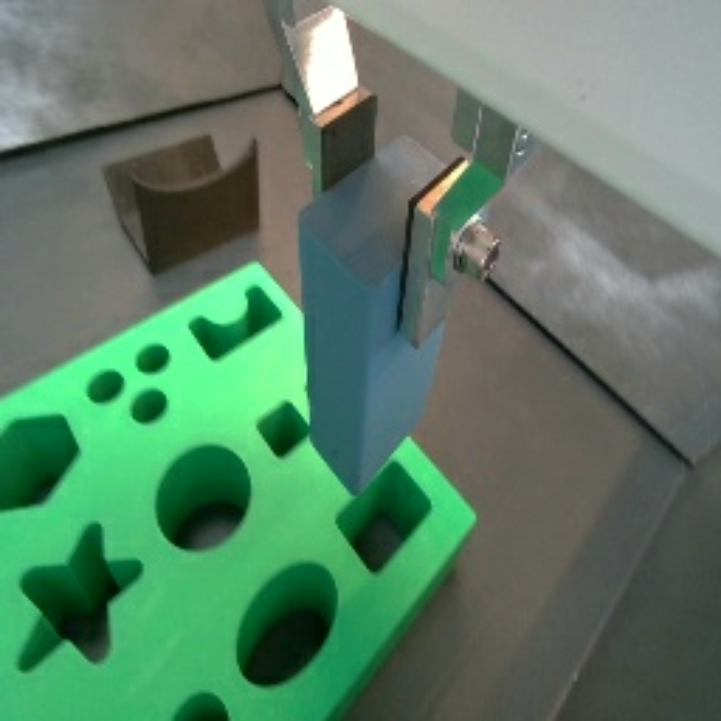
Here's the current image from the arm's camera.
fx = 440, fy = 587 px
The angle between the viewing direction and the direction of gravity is 45°.
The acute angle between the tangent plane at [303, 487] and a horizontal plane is 0°.
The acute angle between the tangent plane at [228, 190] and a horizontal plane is 89°.
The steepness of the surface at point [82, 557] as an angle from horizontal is 86°.
